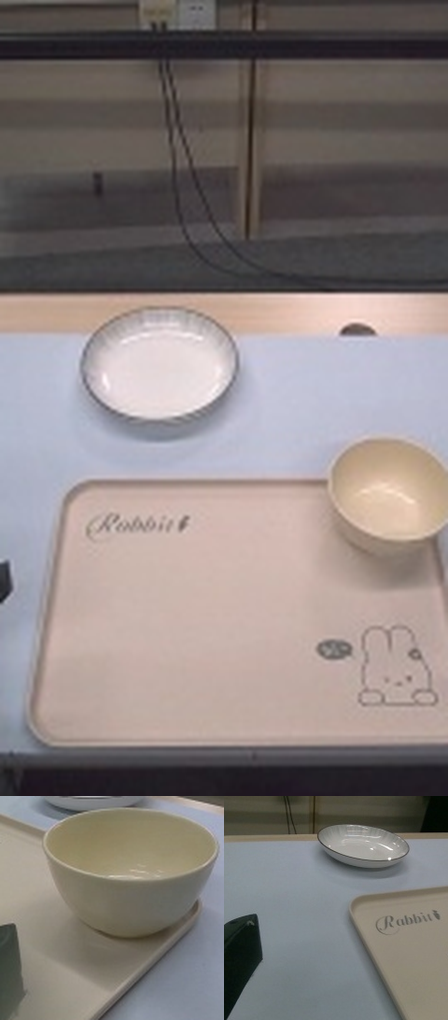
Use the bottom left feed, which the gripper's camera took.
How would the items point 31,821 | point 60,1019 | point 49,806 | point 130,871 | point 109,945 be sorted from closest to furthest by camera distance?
point 60,1019, point 109,945, point 130,871, point 31,821, point 49,806

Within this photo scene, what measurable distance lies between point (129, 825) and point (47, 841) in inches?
3.19

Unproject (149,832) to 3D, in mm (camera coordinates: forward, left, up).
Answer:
(269, -33, 64)

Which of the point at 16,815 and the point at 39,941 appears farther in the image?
the point at 16,815

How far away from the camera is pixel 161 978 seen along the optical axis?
203 millimetres

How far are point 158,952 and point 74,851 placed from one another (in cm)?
11.1

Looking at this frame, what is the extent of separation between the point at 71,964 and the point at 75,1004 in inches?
1.30

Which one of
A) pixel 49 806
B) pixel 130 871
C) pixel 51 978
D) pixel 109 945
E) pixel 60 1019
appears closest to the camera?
pixel 60 1019

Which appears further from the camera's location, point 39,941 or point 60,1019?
point 39,941

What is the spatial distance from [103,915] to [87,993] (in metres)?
0.050

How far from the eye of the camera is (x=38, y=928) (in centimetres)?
24.5

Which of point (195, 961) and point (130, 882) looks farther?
point (195, 961)

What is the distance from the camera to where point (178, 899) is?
198 millimetres

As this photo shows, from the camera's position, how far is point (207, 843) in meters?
0.225

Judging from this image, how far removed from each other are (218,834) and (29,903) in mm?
252

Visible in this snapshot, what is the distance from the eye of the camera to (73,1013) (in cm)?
18.2

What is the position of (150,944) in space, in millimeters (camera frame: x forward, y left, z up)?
(225, -29, -26)

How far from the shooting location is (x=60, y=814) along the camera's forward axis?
457 millimetres

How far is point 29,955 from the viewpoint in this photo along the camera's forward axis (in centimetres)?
22.1

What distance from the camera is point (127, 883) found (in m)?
0.182

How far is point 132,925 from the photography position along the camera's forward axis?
210 mm

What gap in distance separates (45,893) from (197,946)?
139 mm

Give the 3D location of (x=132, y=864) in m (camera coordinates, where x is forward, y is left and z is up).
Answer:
(0.291, -0.019, 0.040)
